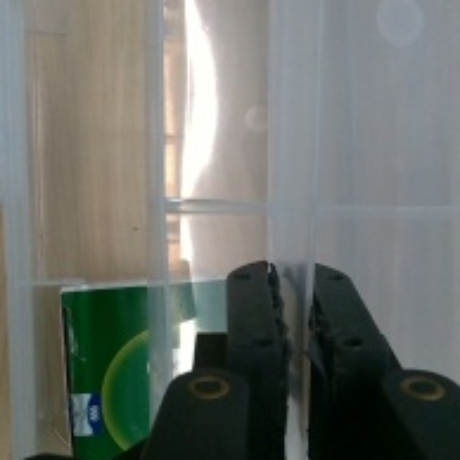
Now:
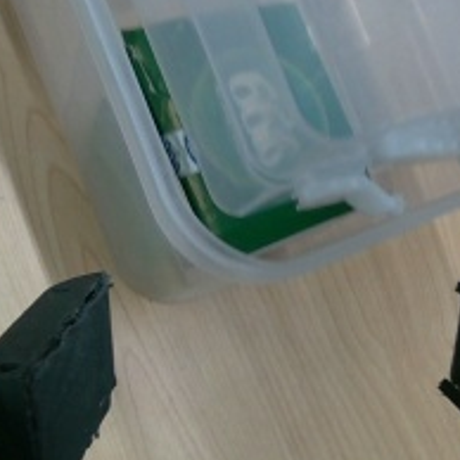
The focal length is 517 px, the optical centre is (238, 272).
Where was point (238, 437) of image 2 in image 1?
out of view
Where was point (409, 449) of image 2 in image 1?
out of view
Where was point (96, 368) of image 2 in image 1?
on the gripper
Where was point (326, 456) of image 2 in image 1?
out of view
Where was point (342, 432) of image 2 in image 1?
out of view
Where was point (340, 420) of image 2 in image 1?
out of view
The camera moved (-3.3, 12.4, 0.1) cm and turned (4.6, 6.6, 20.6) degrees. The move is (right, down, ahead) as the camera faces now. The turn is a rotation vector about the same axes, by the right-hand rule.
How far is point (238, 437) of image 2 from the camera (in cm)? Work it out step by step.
In image 1: out of view, so can't triangulate
Estimated depth ≈ 24.2 cm
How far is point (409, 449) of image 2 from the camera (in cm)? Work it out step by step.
In image 1: out of view, so can't triangulate
Estimated depth ≈ 28.1 cm
